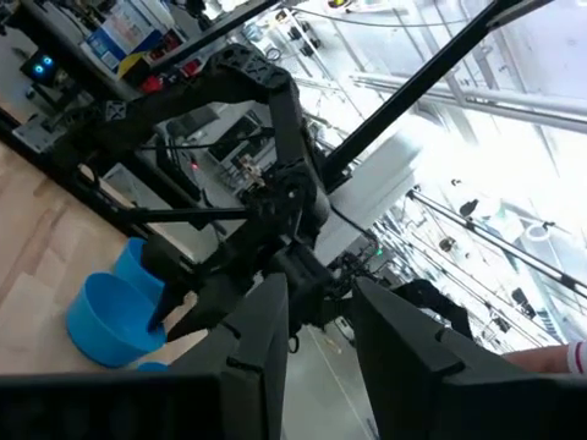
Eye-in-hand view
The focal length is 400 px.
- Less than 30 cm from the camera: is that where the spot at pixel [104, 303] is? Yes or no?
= no
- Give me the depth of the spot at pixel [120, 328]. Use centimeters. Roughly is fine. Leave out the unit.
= 44
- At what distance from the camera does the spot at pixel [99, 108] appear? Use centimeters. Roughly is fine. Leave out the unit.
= 65
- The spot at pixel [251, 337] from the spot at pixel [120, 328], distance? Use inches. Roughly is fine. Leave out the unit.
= 17
